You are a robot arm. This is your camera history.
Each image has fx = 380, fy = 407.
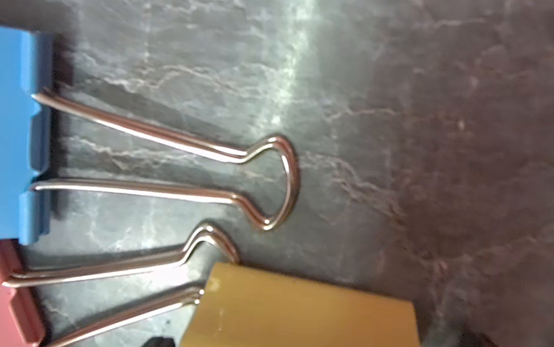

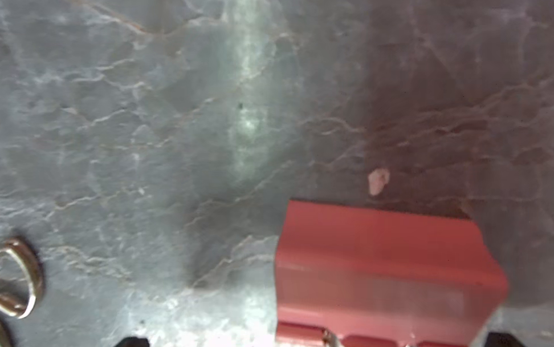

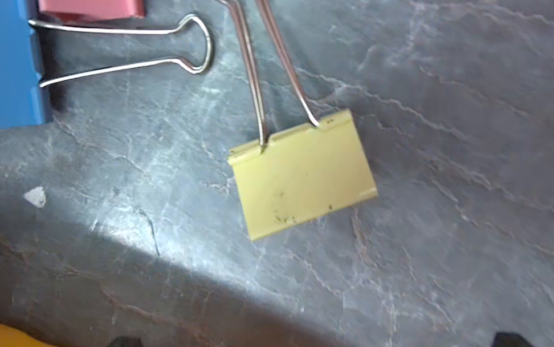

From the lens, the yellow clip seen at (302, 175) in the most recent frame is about 15 cm away.
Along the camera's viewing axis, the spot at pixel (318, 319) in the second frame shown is 10 cm out.
